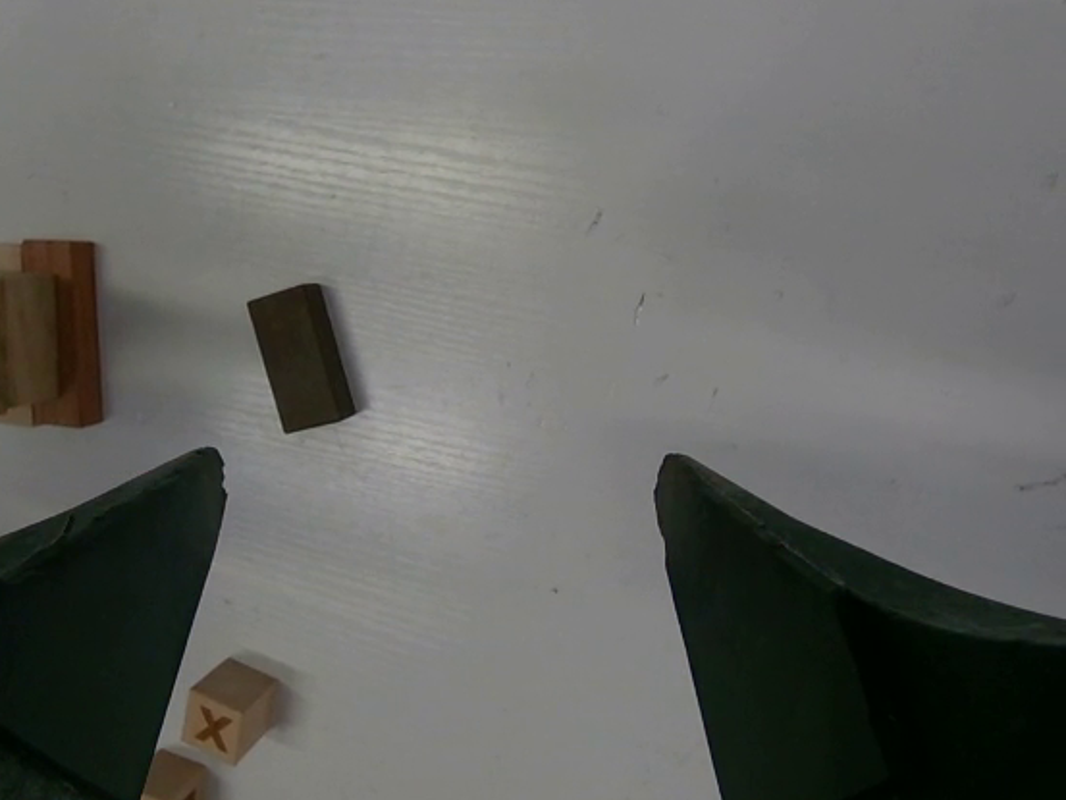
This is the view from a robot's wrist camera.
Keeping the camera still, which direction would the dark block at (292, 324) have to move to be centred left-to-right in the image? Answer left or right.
Right

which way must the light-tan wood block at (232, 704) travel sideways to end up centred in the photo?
Right

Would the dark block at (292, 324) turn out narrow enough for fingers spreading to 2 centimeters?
No

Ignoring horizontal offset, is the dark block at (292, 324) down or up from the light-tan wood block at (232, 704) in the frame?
Up

